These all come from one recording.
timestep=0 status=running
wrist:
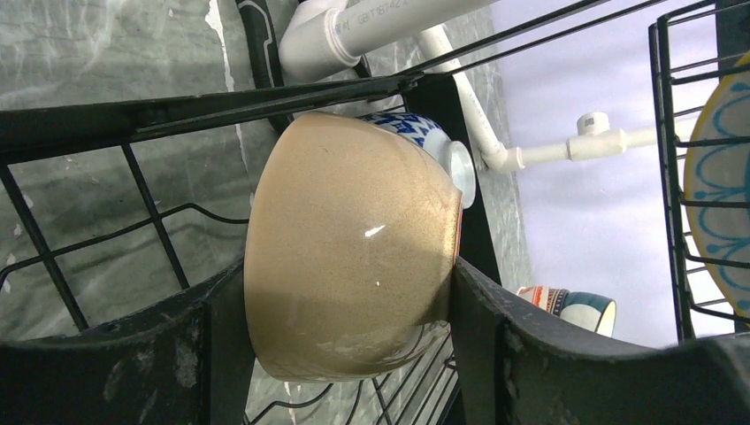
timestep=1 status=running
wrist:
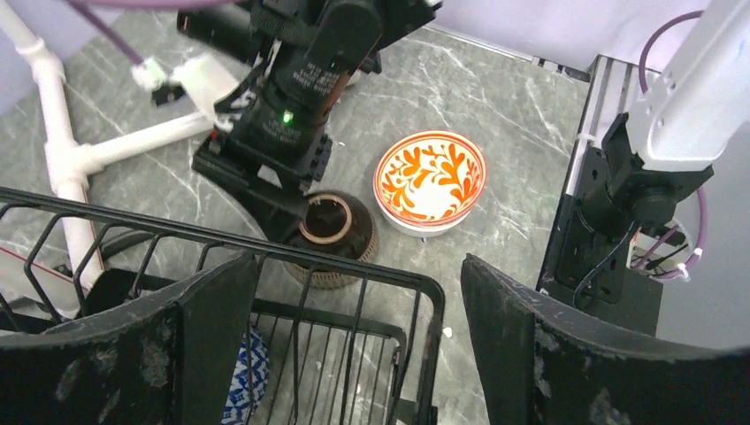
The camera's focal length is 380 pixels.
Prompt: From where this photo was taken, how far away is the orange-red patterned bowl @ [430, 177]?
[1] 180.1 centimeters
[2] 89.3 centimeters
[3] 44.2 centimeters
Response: [3]

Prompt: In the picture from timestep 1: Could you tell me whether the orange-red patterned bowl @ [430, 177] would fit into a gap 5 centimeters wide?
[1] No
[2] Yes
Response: [1]

